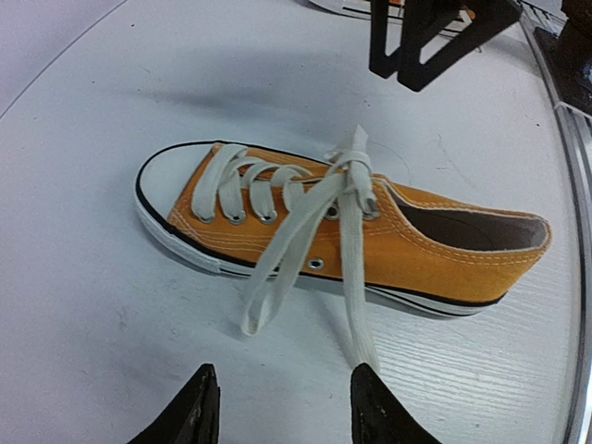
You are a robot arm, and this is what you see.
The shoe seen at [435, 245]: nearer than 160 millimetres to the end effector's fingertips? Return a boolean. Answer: True
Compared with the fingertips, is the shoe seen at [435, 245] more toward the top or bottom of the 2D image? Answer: Top
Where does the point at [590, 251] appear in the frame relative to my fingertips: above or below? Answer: Above
